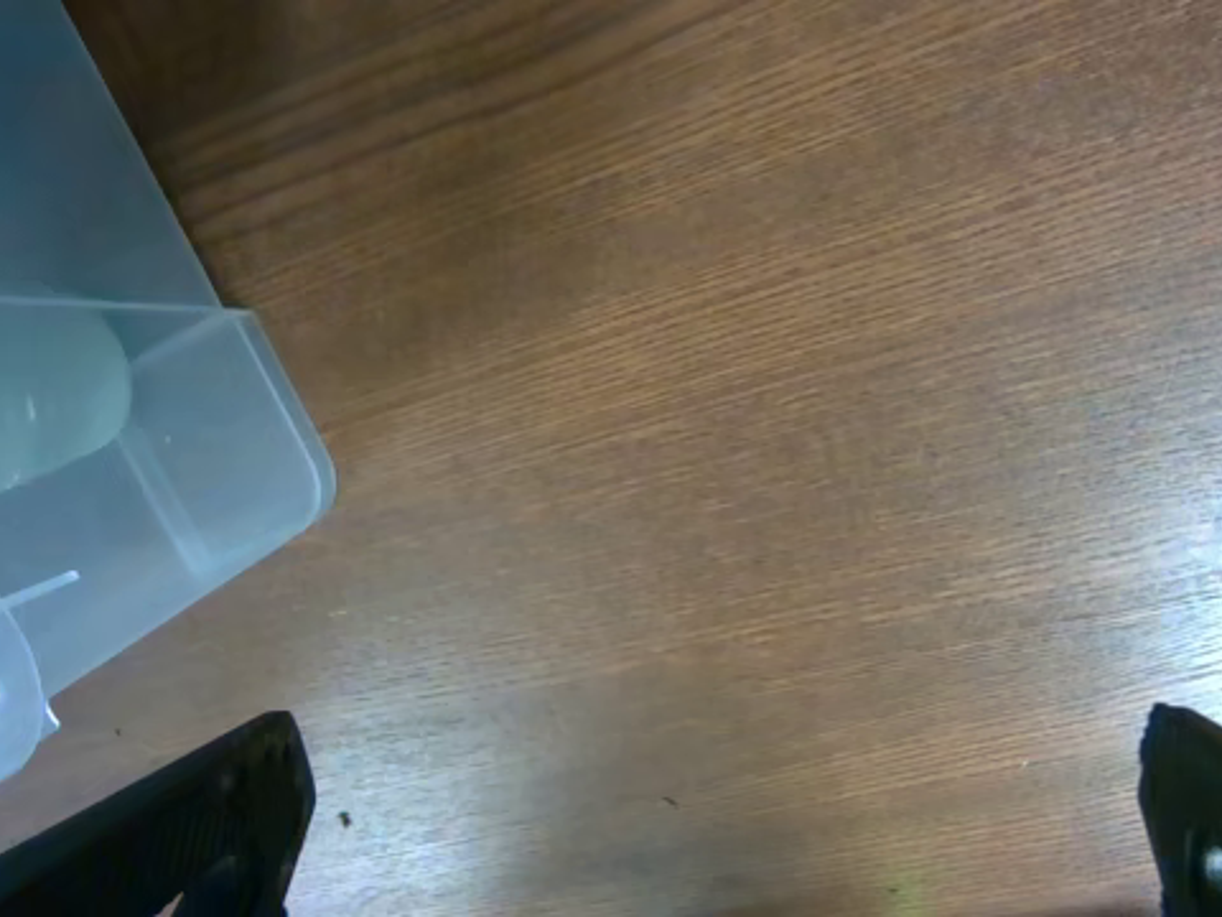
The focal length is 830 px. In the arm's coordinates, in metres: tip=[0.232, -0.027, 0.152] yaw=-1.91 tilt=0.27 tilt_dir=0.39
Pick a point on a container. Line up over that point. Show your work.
Container: at (115, 469)
Going straight down, the gripper lands at: (806, 453)
Offset right in the picture: about -0.250 m
Offset up in the picture: about -0.018 m
Picture right, in the arm's axes = (cos(yaw), sin(yaw)) = (cos(-1.91), sin(-1.91)) = (-0.333, -0.943)
Picture up, in the arm's axes = (-sin(yaw), cos(yaw)) = (0.943, -0.333)
Move = offset right * picture right + offset up * picture up = -0.250 * (-0.333, -0.943) + (-0.018) * (0.943, -0.333) = (0.066, 0.242) m
Target = tip + move = (0.232, -0.027) + (0.066, 0.242) = (0.298, 0.215) m
Distance to move = sqrt(0.066^2 + 0.242^2) = 0.251 m
Lined up already (within 0.02 m)? 0.251 >= 0.02, so no
